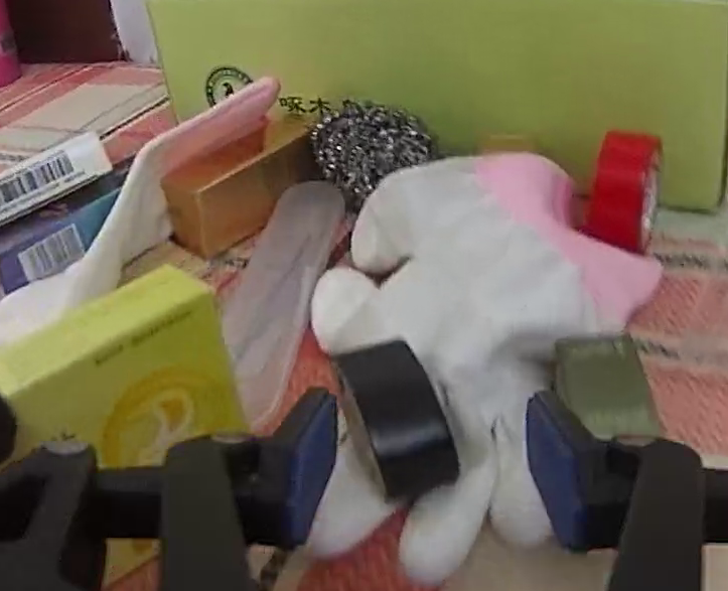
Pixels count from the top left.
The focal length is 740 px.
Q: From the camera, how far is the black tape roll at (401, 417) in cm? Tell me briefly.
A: About 17.9 cm.
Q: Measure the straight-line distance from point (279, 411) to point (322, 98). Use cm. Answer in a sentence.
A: The distance is about 16.6 cm.
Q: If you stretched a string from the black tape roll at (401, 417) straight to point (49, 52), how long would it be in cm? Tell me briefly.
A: Roughly 61.0 cm in a straight line.
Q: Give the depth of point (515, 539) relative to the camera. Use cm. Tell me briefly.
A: About 17.8 cm from the camera.
